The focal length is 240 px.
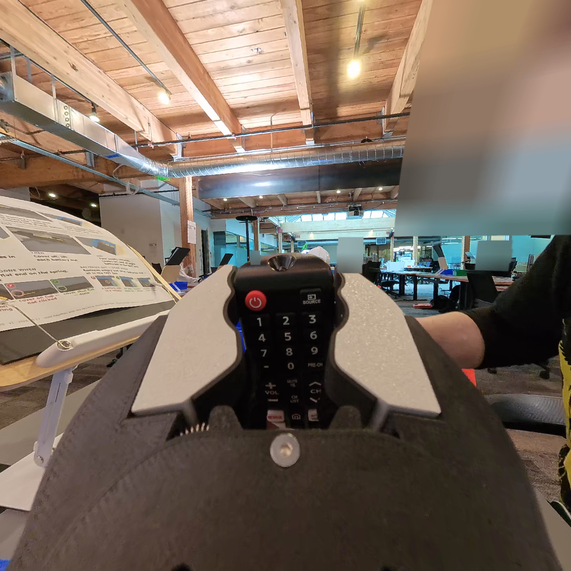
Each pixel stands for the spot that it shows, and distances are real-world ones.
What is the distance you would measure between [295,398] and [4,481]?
0.421 metres

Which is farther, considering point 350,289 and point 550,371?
point 550,371

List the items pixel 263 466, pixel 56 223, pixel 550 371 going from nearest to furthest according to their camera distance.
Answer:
pixel 263 466, pixel 56 223, pixel 550 371

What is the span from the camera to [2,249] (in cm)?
29.8

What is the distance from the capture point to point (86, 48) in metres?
2.662

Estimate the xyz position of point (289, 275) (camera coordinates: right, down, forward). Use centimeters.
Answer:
(0.2, -0.5, 11.1)

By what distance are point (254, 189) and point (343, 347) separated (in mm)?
5008

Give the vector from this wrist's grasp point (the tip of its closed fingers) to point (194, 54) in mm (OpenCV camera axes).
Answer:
(-1032, -2603, 2568)

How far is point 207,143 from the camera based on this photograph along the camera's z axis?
4.415 m

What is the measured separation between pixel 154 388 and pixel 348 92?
442.5 cm

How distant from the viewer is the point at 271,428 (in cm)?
13.1

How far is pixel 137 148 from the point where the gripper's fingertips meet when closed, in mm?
5179

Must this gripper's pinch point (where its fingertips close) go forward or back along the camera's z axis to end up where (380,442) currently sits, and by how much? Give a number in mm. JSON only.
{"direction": "back", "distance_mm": 93}

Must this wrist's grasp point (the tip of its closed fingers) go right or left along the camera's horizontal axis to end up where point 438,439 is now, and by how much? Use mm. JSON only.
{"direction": "right", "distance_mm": 34}

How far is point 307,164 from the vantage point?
3900 mm

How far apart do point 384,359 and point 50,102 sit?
412.7 cm

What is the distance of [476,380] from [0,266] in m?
2.765

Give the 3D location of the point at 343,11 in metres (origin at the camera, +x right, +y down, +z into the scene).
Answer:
(0.565, -2.652, 2.318)

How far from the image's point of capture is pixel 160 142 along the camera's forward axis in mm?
3660

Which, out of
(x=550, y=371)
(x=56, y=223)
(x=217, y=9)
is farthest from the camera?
(x=217, y=9)

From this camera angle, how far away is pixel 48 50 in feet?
7.845

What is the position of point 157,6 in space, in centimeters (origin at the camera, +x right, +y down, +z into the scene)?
(-114.3, -248.1, 213.4)

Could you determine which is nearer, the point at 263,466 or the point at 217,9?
the point at 263,466

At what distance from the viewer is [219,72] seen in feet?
9.900

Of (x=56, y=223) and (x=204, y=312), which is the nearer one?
(x=204, y=312)

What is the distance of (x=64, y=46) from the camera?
8.336 ft

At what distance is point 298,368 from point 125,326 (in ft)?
0.982
